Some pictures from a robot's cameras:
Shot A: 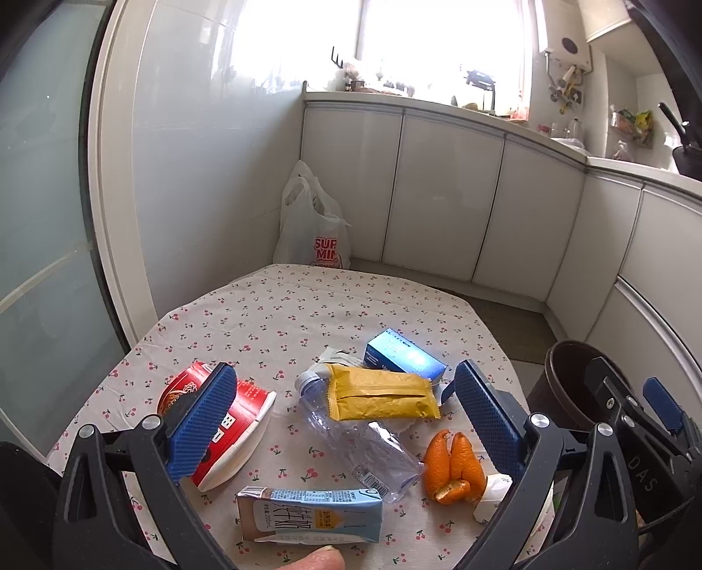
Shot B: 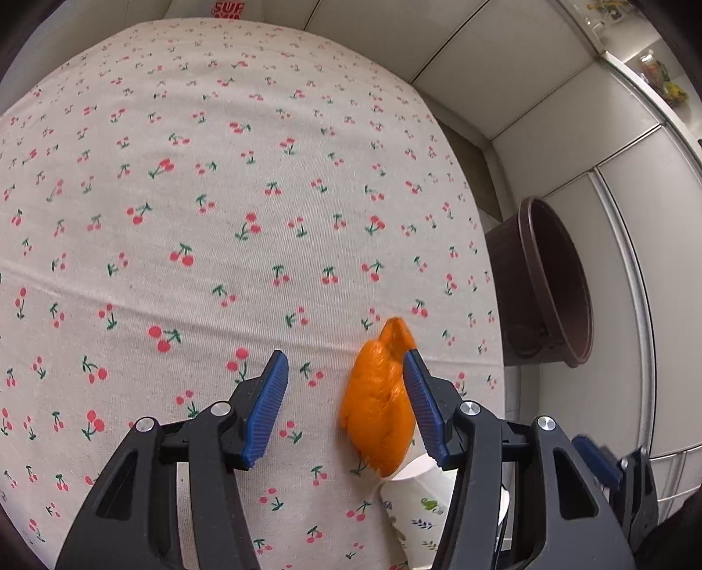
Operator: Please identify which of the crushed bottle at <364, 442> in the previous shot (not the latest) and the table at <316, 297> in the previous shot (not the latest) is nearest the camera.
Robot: The crushed bottle
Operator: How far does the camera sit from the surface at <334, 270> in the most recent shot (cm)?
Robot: ~16.5 cm
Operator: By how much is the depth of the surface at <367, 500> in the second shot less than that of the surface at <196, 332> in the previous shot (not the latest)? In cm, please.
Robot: 27.9 cm
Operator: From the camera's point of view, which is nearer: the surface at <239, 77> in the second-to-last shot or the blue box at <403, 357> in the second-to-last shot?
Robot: The blue box at <403, 357> in the second-to-last shot
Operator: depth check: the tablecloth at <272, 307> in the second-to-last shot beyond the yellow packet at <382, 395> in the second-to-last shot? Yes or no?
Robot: Yes
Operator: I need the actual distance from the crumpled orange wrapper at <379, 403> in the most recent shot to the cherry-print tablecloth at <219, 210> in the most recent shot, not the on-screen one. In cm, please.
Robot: ~13.9 cm
